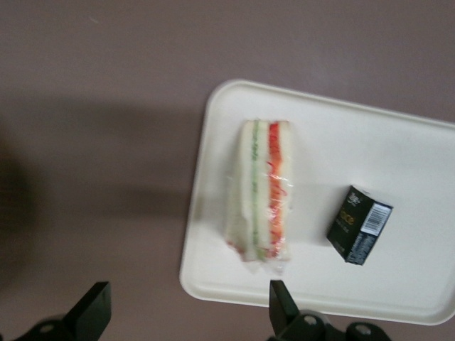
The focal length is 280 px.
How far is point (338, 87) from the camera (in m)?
0.303
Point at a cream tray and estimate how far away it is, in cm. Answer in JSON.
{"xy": [398, 157], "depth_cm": 32.8}
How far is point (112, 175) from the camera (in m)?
0.314
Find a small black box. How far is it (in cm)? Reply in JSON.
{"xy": [360, 224], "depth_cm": 29.9}
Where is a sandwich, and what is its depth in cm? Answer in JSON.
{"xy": [262, 192], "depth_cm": 25.0}
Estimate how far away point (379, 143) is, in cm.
32.2
